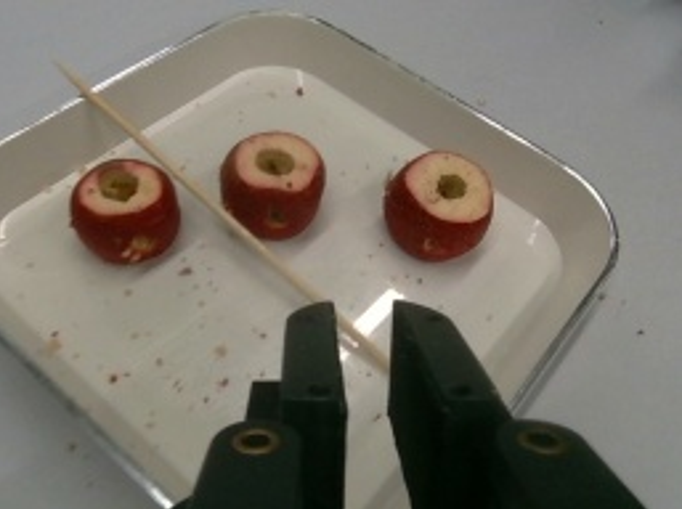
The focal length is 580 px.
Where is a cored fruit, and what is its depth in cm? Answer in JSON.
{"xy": [126, 197], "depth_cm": 15.8}
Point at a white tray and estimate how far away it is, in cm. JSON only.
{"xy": [152, 338], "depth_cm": 15.0}
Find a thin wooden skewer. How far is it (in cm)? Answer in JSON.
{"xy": [309, 290], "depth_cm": 16.2}
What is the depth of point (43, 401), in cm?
14.2
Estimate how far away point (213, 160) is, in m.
0.185
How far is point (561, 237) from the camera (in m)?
0.180
